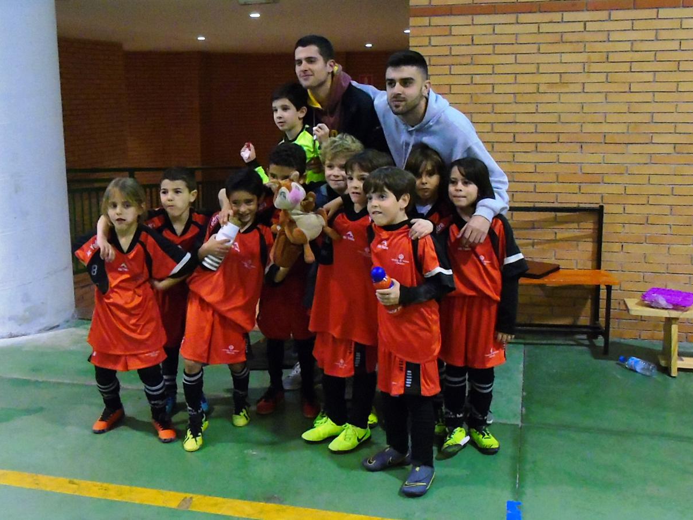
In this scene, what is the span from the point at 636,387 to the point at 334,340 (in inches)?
96.3

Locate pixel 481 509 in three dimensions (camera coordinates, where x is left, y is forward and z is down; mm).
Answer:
(-646, 3239, 1196)

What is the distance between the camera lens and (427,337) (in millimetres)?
3350

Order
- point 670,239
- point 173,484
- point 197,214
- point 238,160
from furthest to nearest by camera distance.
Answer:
point 238,160
point 670,239
point 197,214
point 173,484

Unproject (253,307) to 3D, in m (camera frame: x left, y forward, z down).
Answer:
(0.55, 4.03, 0.28)

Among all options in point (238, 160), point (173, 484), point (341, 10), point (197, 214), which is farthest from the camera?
point (238, 160)

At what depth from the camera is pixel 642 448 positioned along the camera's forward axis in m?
3.88

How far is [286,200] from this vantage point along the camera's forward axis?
332 centimetres

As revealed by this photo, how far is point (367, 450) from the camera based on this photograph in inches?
152

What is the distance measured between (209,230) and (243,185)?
16.8 inches

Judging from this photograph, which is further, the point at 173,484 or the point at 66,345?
the point at 66,345

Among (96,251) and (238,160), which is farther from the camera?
(238,160)

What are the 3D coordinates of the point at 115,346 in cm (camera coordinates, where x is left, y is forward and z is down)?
(131, 387, 49)

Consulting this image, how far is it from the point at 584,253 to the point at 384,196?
3.32m

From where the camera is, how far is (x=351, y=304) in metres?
3.69

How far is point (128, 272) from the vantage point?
152 inches

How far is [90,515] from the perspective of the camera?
3.24 meters

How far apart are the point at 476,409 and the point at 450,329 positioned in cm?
52

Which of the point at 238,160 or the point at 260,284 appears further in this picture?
the point at 238,160

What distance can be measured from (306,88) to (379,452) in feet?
6.83

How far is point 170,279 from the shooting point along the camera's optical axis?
12.9ft

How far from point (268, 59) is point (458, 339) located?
15520 millimetres

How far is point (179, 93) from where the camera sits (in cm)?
1679
